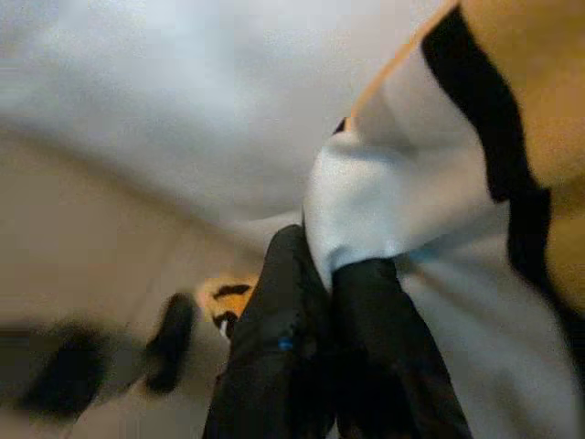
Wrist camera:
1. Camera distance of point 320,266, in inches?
2.7 in.
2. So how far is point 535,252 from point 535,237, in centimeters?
0.4 cm.
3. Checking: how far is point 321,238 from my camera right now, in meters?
0.071 m.
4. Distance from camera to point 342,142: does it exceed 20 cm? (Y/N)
N.
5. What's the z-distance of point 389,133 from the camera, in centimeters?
6.8 cm.
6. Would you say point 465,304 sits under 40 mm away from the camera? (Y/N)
N.
